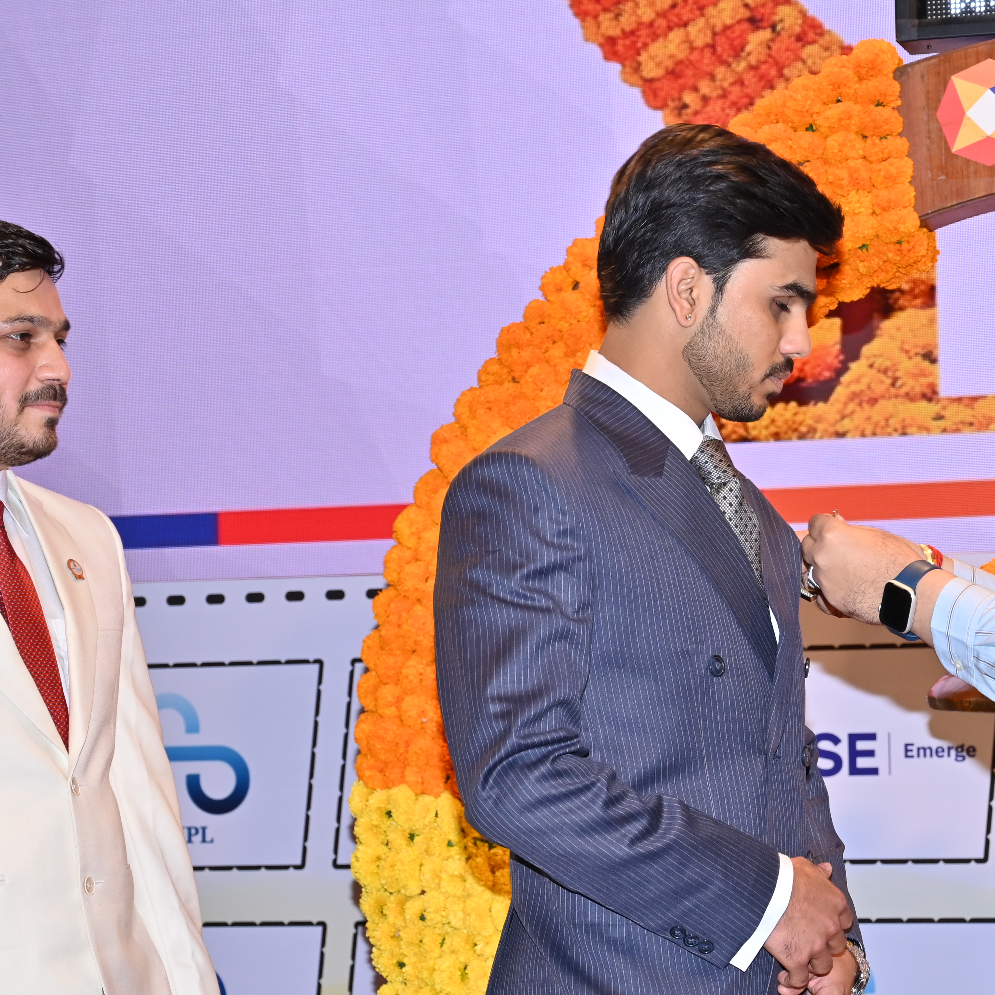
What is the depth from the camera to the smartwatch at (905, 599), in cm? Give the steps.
Edges: (921, 558), (896, 635)
Physical size across the view: about 7.4 cm
Size in the image = sqrt((921 - 896)^2 + (635 - 558)^2) = 81 px
Focal length: about 3260 px
Distance from the camera = focal length * physical size / size in the image = 3260 * 7.4 / 81 = 297.8 cm
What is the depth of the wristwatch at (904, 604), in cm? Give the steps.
Edges: (923, 559), (899, 636)
Physical size across the view: about 7.5 cm
Size in the image = sqrt((923 - 899)^2 + (636 - 559)^2) = 81 px
Distance from the camera = focal length * physical size / size in the image = 3260 * 7.5 / 81 = 301.9 cm
